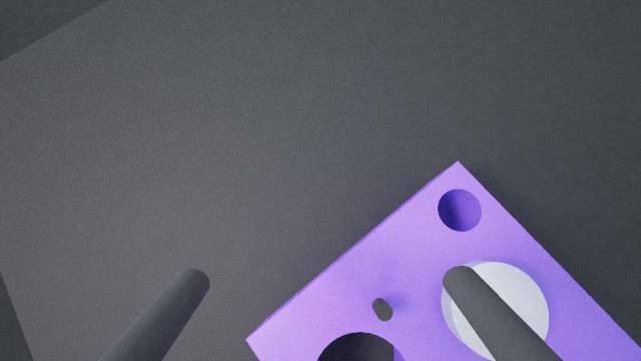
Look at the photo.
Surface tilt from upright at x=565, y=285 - 90°
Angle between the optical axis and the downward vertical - 13°
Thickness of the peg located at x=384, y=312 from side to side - 0.8cm
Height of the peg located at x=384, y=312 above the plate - 1.7cm
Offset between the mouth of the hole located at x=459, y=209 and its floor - 4.7cm
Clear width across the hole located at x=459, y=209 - 2.5cm
